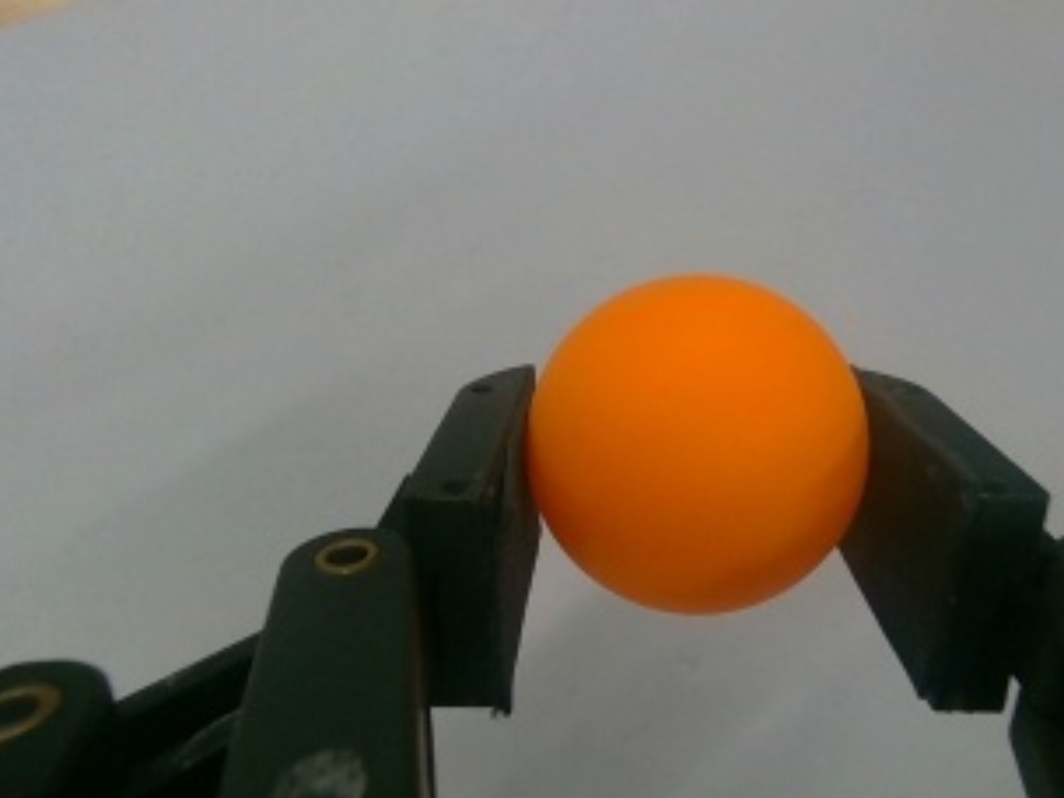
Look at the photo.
[request] Not the length, the width: how wide is the orange ball seen at (698, 411)? (Unit: mm) Just the number.
[reply] 40
[request] Give the depth of the orange ball seen at (698, 411) relative to the camera. (Unit: mm) Just the number.
[reply] 83
